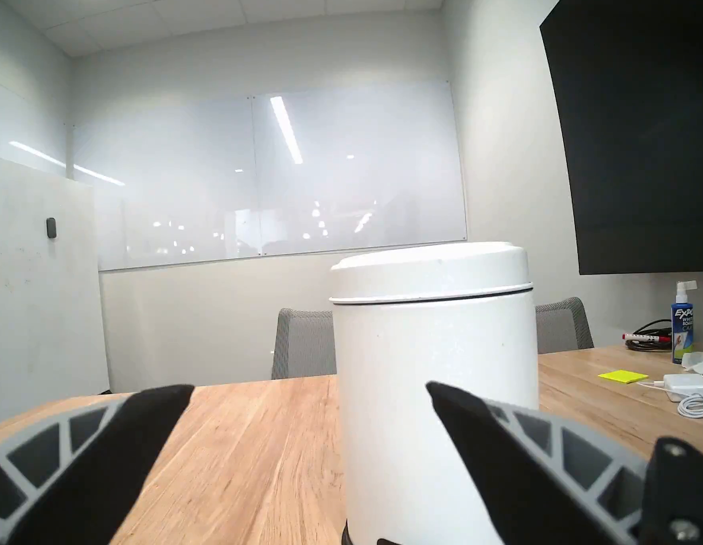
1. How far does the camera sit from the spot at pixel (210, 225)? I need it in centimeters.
281.1 cm
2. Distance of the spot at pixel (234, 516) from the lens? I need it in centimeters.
38.6 cm
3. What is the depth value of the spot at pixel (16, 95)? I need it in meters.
2.175 m
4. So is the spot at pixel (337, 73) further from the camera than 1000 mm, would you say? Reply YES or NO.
YES
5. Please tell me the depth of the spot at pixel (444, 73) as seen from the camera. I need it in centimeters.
294.0 cm
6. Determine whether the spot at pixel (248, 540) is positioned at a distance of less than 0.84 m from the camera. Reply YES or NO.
YES
